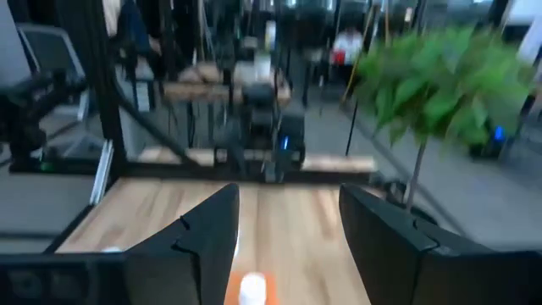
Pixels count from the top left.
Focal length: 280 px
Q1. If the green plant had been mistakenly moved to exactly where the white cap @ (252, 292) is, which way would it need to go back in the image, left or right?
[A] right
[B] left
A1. A

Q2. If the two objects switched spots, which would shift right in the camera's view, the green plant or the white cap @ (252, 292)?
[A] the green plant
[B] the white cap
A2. B

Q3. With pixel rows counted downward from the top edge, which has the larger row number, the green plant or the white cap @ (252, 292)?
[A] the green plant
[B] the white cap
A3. B

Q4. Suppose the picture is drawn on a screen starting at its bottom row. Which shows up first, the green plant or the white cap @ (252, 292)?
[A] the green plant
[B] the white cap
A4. B

